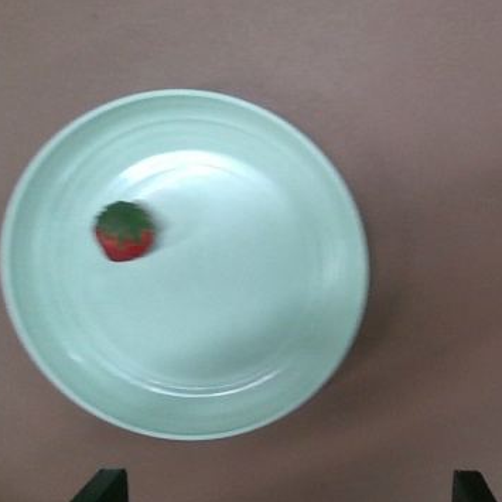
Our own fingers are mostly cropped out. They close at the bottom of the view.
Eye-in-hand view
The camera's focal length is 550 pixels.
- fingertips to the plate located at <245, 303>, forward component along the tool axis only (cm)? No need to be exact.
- 16 cm.
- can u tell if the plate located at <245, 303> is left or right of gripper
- Left.
